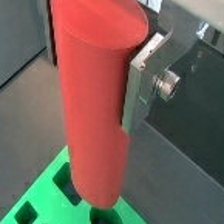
**Is the spot at column 210, row 220 in front of the peg at column 98, row 121, as seen from the camera?**
No

**What is the Euclidean distance between the spot at column 210, row 220 and the peg at column 98, row 121? Tell me briefly.**
Around 33.8 cm.

**Find the depth of the spot at column 70, row 14. Tell me briefly.**
Maybe 12.2 cm.

**What's the camera depth reading for the spot at column 200, row 133? Tell me briefly.**
The spot at column 200, row 133 sits about 42.3 cm away.

**Tell me: the spot at column 176, row 47 or the spot at column 122, row 110, which is nearer the camera? Tell me briefly.**
The spot at column 176, row 47.

**If I'm looking through this camera, how far away is the spot at column 119, row 43? Tell me briefly.**
11.5 cm, roughly.

**Where along the depth axis is the spot at column 8, row 85, counting from the camera? Tell me briefly.**
Looks like 51.5 cm.

